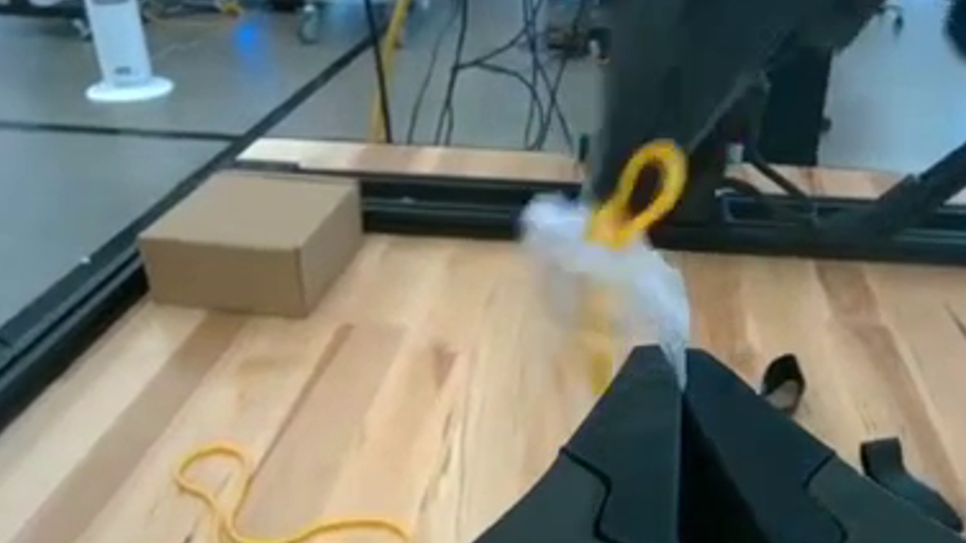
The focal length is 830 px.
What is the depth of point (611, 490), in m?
0.067
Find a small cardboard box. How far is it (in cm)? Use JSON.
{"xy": [252, 244], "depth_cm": 51.0}
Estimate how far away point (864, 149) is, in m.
2.755
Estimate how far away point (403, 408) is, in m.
0.455
